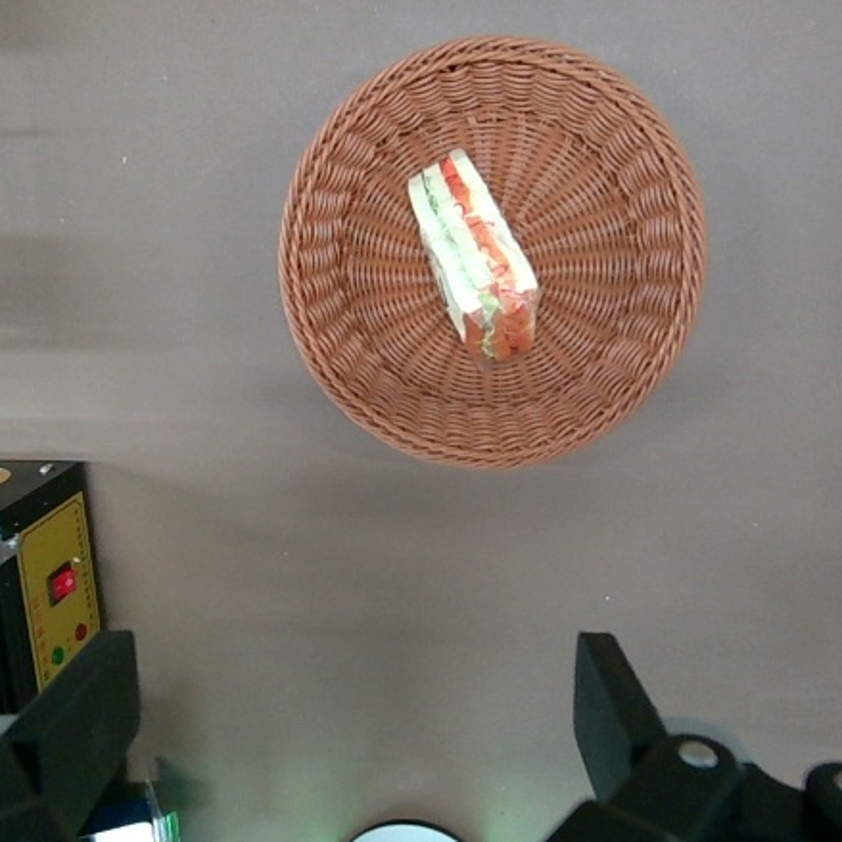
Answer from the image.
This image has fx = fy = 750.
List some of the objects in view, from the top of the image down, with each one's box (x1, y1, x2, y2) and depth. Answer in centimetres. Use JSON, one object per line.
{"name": "round wicker basket", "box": [280, 36, 706, 468], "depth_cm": 53.6}
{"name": "packaged bread", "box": [409, 150, 539, 364], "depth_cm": 44.3}

